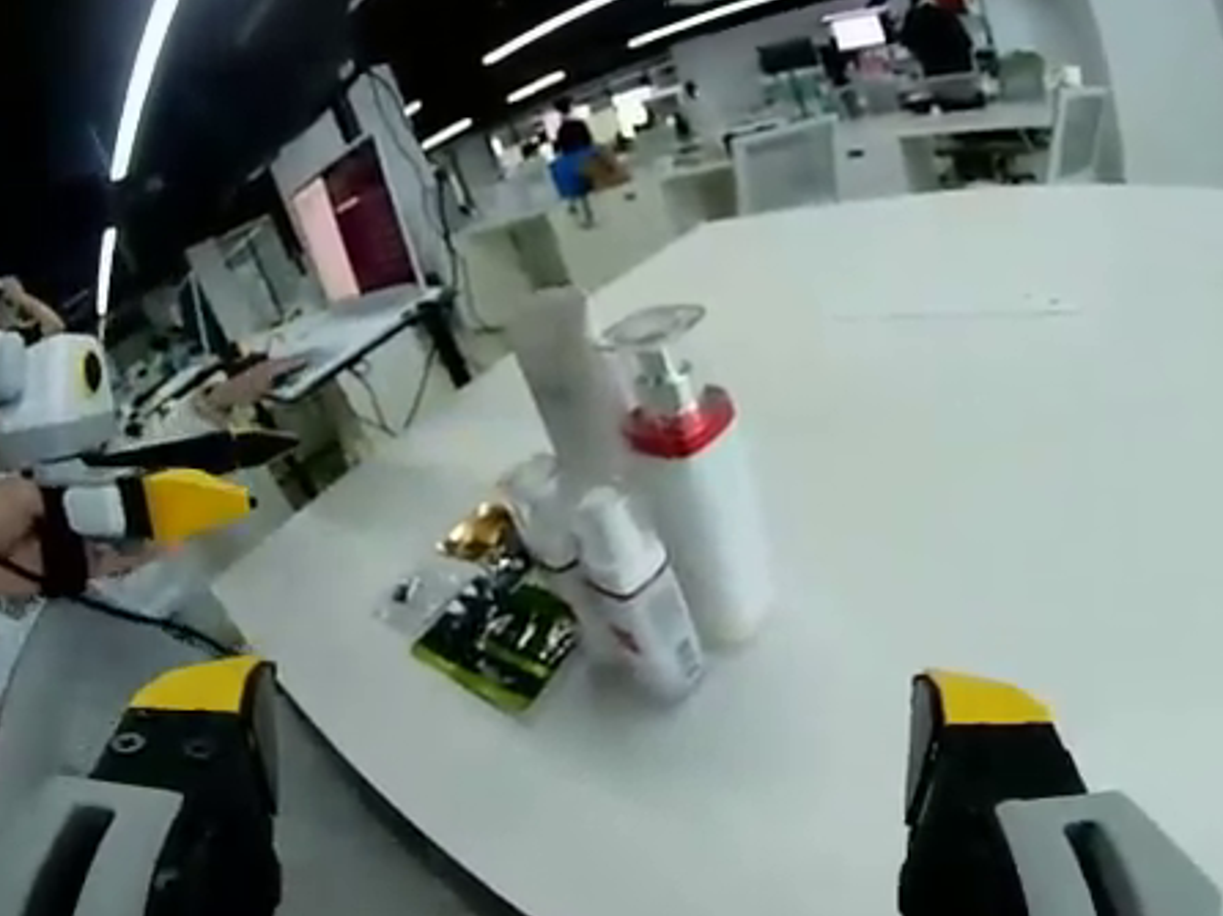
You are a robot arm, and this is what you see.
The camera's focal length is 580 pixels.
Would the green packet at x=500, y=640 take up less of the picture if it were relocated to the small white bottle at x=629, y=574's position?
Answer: no
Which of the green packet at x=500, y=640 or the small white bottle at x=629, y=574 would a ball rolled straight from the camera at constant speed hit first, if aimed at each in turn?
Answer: the small white bottle
